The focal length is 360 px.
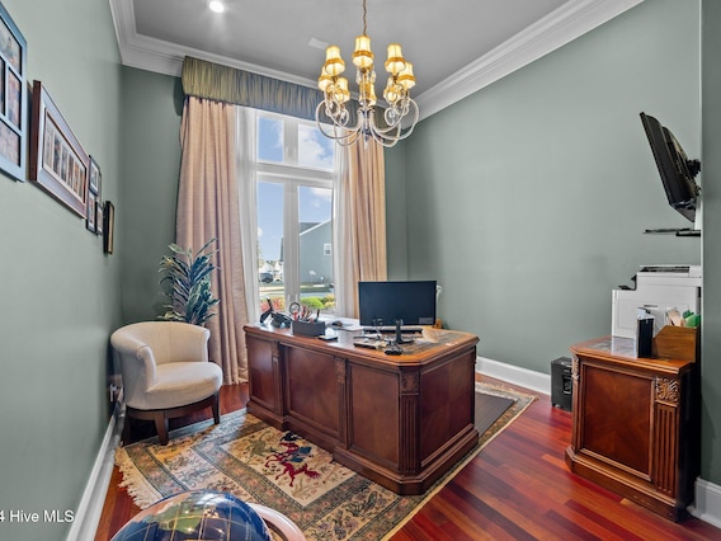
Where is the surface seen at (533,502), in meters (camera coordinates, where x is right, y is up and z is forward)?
(0.94, -1.26, 1.97)

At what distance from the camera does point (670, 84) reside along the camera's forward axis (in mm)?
2710

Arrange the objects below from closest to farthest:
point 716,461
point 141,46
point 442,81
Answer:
point 716,461
point 141,46
point 442,81

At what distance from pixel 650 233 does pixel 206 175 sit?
13.5 feet

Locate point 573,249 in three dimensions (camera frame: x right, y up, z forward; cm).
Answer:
(196, 19, 335)

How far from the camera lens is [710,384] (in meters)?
1.85

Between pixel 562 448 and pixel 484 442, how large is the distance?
521 millimetres

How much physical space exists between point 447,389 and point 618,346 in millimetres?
1114

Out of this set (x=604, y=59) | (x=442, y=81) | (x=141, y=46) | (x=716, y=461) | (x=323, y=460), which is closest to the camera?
(x=716, y=461)

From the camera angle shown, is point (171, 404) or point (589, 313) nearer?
point (171, 404)

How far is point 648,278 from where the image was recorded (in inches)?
97.6

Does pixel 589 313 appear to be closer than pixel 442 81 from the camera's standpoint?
Yes

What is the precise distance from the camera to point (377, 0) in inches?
122

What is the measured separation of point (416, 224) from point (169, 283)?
3190mm

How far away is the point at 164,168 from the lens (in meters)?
3.85

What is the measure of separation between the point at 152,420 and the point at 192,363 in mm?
495

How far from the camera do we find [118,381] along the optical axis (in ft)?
9.96

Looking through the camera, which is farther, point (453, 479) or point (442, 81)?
point (442, 81)

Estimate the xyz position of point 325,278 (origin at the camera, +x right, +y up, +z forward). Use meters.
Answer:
(-0.47, -0.11, 4.90)

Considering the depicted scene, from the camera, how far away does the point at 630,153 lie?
115 inches

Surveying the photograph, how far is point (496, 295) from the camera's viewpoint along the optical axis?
13.3 feet

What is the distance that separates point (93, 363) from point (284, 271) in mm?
2554

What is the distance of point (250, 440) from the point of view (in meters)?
2.71
